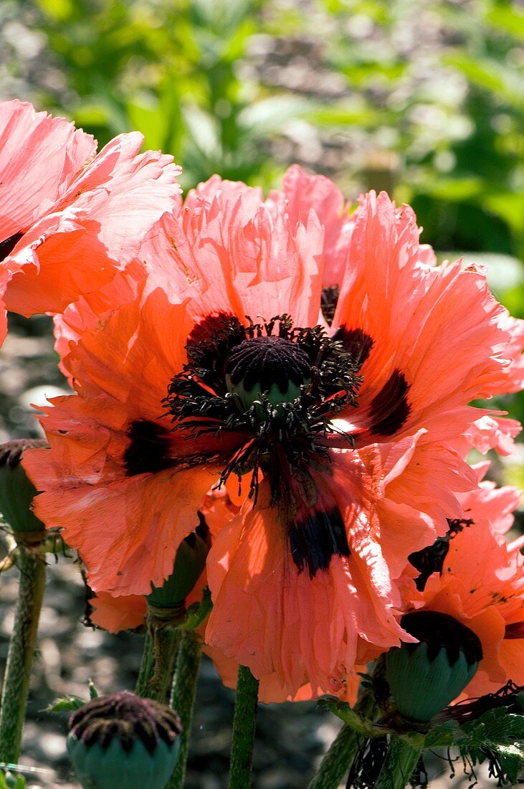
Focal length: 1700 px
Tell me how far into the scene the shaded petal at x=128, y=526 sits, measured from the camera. 46.8 cm
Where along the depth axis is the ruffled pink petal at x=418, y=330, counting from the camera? 47.6 cm
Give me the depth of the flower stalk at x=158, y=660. 50.2 cm
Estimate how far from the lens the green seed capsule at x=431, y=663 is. 46.6 cm
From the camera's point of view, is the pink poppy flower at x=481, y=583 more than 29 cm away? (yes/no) Yes
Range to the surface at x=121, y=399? 48.5 cm
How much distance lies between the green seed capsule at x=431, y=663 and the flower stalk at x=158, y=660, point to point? 8.5 cm
